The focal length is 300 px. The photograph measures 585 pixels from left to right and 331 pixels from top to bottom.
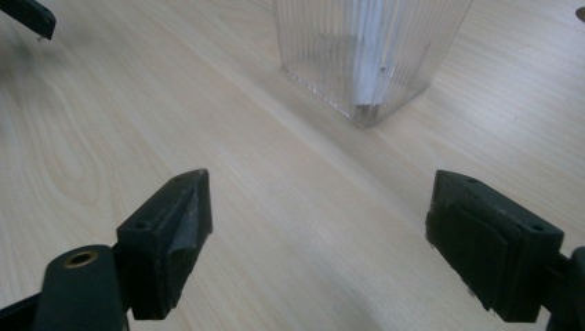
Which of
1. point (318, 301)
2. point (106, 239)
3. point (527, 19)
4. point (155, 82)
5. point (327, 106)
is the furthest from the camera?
point (527, 19)

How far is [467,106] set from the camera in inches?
8.80

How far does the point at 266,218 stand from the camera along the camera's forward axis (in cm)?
17.5

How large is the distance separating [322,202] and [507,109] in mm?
161

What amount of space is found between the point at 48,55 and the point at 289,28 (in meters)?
0.231

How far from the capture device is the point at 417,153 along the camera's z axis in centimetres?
20.0

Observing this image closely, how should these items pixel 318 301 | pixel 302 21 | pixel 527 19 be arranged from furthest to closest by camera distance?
1. pixel 527 19
2. pixel 302 21
3. pixel 318 301

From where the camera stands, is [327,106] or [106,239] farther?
[327,106]

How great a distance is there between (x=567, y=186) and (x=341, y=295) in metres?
0.158

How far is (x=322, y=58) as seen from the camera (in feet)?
0.662

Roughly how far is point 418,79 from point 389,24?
0.078 meters

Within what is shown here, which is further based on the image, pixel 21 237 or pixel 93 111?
pixel 93 111

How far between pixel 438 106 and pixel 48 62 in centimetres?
33.6

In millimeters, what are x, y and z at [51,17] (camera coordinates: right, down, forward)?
(-201, -125, 249)

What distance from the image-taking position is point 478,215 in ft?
0.252

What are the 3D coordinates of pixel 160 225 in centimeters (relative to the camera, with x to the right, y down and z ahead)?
(-2.9, 1.3, 6.7)

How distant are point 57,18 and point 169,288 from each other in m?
0.374

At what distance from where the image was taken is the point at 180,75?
9.99 inches

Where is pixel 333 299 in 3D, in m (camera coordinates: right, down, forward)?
(0.021, 0.067, 0.149)

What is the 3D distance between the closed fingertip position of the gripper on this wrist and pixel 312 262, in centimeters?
6.4

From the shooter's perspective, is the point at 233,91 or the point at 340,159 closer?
the point at 340,159

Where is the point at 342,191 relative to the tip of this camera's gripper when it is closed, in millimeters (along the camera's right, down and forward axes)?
(23, 7, 72)

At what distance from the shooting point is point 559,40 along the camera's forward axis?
0.272 metres

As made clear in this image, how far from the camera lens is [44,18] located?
0.247 meters

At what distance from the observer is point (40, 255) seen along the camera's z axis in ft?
0.546

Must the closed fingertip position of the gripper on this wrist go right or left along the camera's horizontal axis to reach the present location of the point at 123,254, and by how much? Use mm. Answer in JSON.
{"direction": "left", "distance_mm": 46}

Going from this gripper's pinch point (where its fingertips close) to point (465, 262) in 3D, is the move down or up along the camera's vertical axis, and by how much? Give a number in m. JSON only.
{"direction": "down", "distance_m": 0.018}
